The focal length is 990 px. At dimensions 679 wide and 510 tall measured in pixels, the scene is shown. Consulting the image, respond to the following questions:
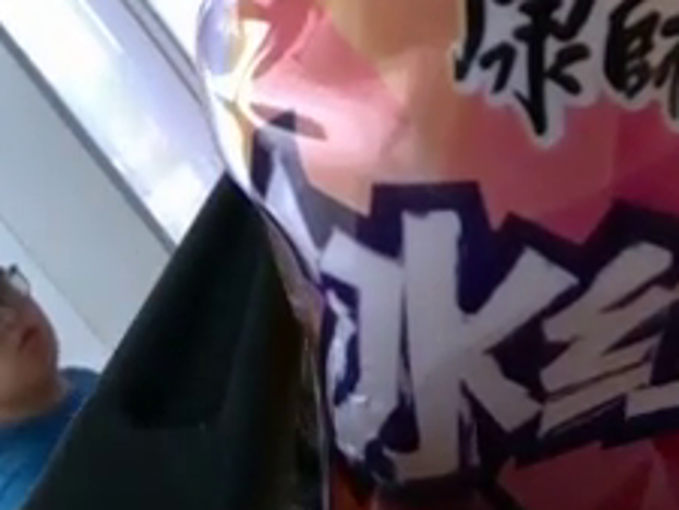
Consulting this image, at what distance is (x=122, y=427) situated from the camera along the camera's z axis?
0.086 m

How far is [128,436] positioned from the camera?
8.5 centimetres

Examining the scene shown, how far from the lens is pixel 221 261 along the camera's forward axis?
9.9 cm

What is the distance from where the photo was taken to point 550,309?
0.072 m

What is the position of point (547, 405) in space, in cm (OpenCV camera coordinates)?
(1.7, 1.2, 7.9)

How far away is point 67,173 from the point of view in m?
2.826

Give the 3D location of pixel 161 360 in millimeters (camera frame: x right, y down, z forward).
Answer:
(-16, 9, 92)

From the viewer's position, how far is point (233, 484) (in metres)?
0.081

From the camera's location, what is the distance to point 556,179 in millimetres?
66

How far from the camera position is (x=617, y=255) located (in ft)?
0.226

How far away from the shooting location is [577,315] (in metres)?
0.073

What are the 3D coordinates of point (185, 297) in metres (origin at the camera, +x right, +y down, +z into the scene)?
(-0.014, 0.004, 0.096)
